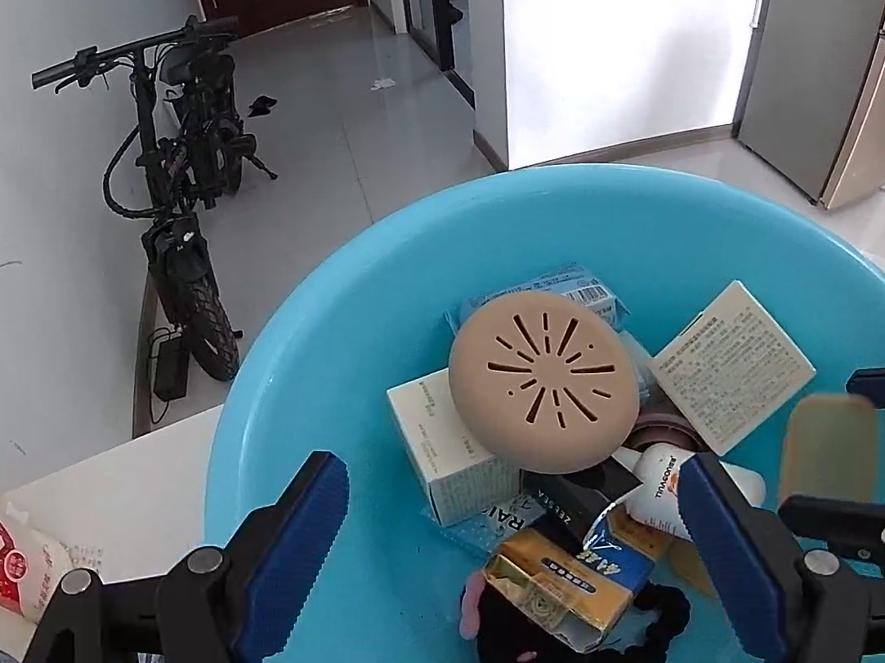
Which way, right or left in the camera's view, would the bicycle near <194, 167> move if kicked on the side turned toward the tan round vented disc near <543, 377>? left
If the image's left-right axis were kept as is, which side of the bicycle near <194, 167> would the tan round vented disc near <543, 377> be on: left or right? right
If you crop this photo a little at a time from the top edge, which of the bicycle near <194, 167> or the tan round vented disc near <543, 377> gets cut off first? the bicycle
